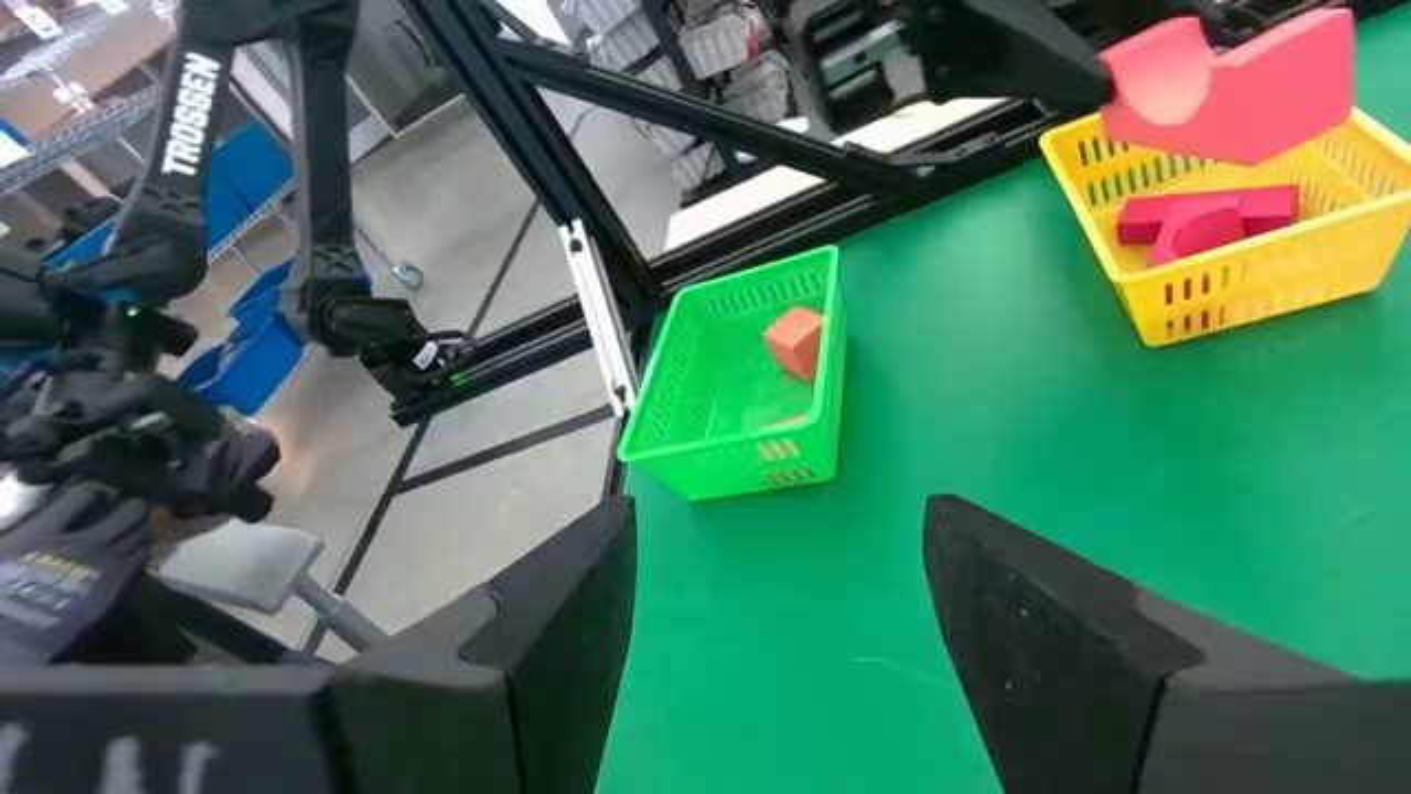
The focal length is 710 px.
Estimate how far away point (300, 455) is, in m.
2.577
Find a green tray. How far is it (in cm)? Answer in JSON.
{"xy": [733, 437], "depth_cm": 34.7}
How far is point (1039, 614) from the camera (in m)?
0.074
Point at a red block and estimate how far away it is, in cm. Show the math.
Position in the image: (1202, 228)
Edges: (1157, 239), (1240, 214)
Span in pixels = √((1240 − 1157)² + (239 − 214)²) = 87 px
Physical span ≈ 4.0 cm
Distance = focal length × physical span ÷ span in pixels = 710 × 4.0 ÷ 87 = 32.6 cm
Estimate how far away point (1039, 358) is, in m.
0.362
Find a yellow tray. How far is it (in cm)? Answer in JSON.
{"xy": [1315, 263], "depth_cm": 28.6}
